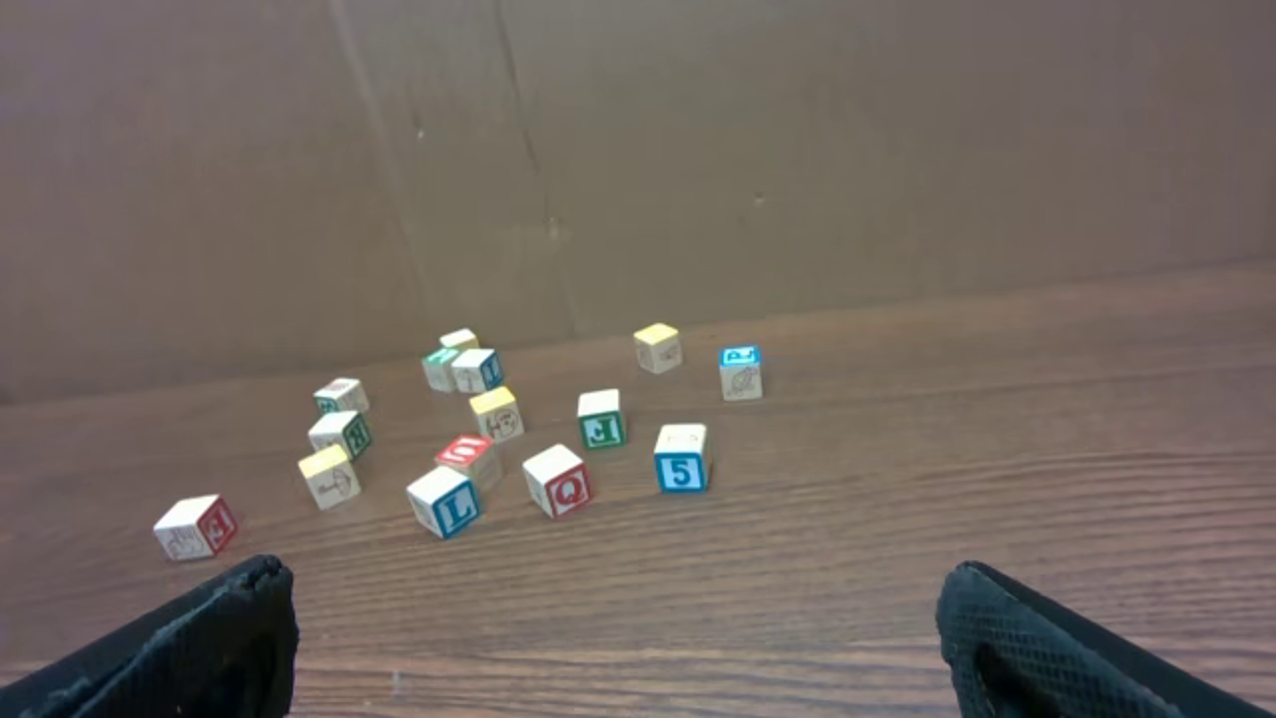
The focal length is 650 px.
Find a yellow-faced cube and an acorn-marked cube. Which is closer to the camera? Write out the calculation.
Yellow-faced cube: at (493, 405), depth ≈ 48.8 cm
Acorn-marked cube: at (196, 527), depth ≈ 42.0 cm
Comparison: 42.0 < 48.8
Answer: acorn-marked cube
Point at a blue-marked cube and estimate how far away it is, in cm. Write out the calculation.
Pixel: (684, 459)
Edges: (682, 425), (682, 491)
Span in the image = 491 − 425 = 66 px
Physical span ≈ 4.1 cm
Depth = focal length × physical span / span in the image = 650 × 4.1 / 66 = 40.4 cm
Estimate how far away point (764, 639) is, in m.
0.298
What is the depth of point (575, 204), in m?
0.596
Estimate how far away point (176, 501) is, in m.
0.509
